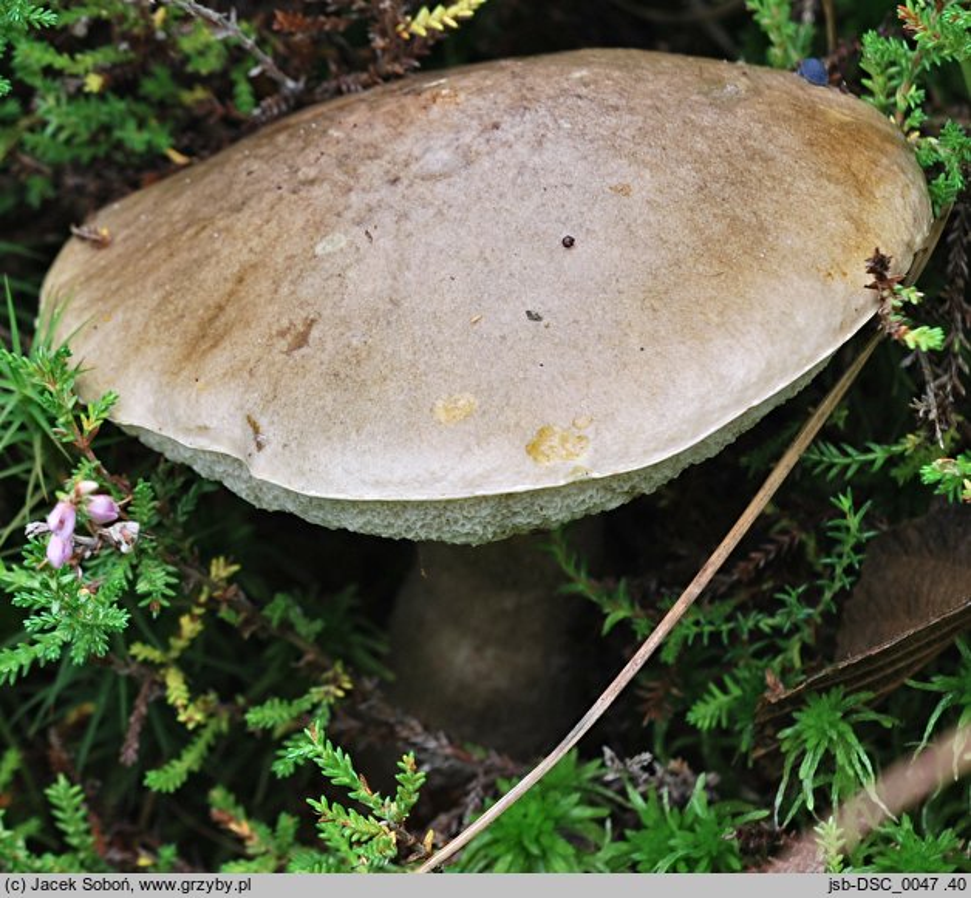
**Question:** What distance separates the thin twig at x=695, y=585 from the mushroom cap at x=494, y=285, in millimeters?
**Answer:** Approx. 54 mm

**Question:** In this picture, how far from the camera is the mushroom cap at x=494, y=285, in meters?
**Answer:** Approx. 0.19 m

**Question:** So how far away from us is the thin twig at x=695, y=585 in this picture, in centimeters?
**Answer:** Approx. 21 cm

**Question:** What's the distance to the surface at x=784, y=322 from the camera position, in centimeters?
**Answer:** Approx. 18 cm

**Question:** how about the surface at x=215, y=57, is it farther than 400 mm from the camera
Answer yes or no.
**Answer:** No

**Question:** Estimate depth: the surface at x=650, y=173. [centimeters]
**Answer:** Approx. 19 cm

